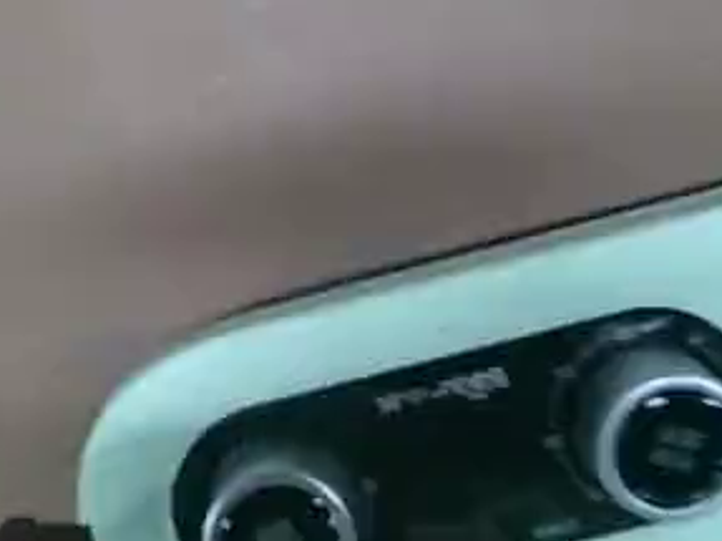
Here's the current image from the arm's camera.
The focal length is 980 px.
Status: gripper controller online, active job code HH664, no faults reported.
How much greater is the camera distance to pixel (142, 179) than to the knob at pixel (277, 534), in millimetres? Format: JSON
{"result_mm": 62}
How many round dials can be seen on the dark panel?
Two dials.
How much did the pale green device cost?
I can't tell from the photo what the device cost.
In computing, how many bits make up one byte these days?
Eight bits.
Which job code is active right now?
The active job code is HH664.
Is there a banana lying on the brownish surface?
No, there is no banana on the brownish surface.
how far apart pixel (718, 69) and the knob at pixel (277, 534)
[millimetres] Format: JSON
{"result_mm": 170}
